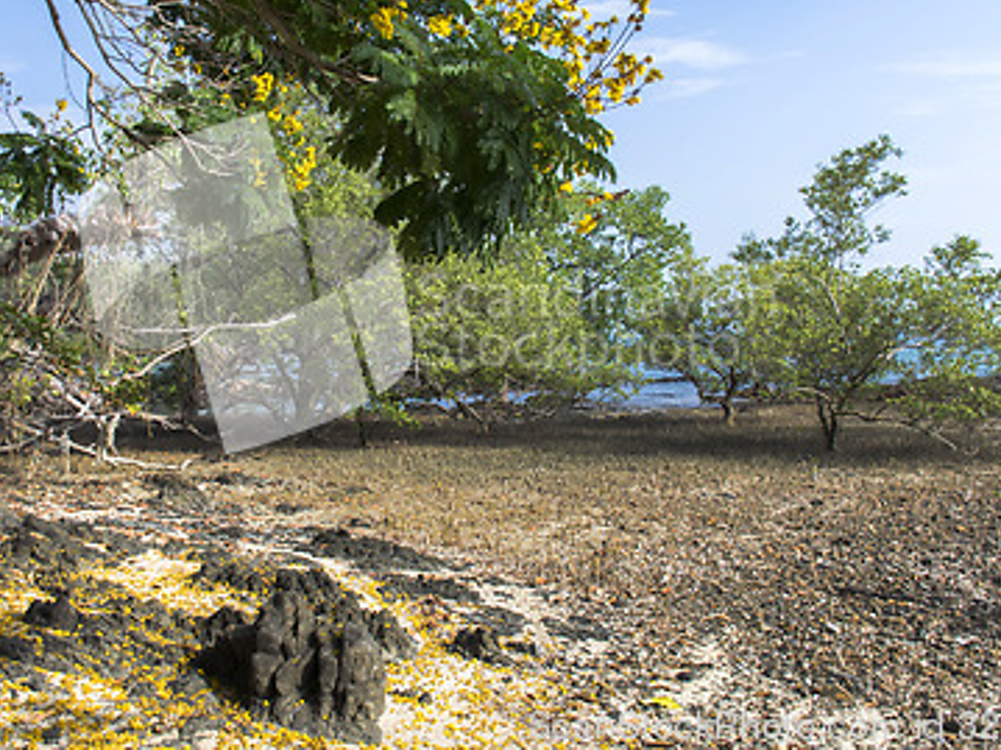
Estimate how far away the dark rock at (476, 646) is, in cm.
462.5
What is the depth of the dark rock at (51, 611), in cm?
397.9
